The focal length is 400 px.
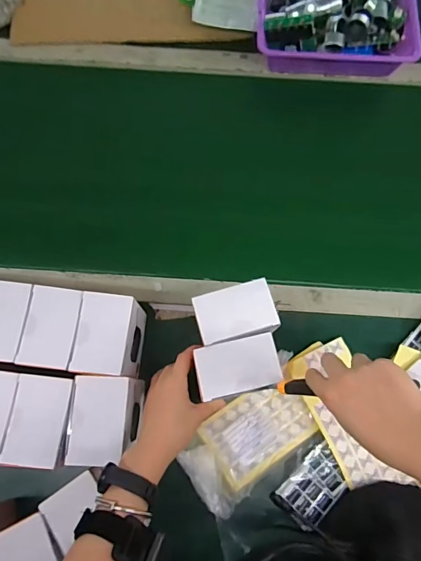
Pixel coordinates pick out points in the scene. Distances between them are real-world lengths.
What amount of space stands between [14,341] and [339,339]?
44.2cm

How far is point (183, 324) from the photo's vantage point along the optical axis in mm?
620

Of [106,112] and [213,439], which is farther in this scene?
[106,112]

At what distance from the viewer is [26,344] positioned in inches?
19.62

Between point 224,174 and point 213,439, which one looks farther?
point 224,174

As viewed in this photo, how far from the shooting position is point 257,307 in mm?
503

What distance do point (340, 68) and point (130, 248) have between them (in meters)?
0.686

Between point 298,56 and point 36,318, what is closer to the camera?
point 36,318

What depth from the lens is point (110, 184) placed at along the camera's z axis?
1.057 metres

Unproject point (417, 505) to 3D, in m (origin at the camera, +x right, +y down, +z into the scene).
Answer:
(0.259, 0.281, 0.505)

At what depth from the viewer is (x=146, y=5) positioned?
77.8 cm

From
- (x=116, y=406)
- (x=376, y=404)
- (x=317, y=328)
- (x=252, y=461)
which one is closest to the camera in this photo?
(x=376, y=404)

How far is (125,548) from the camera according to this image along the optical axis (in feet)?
1.172

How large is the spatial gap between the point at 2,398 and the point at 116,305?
0.168 m

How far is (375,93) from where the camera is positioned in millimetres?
956

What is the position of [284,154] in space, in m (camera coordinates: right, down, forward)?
(0.207, -0.354, 1.122)

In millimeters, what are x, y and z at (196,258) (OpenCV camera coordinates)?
(-43, -68, 1247)

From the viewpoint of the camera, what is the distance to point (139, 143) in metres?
1.036

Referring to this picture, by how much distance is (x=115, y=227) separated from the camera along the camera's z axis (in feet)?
3.601

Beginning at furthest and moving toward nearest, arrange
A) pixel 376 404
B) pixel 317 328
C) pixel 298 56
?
pixel 298 56 > pixel 317 328 > pixel 376 404

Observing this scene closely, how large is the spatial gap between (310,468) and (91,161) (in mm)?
832

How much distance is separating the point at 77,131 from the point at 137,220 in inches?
10.73

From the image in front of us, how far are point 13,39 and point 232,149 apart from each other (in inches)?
22.46
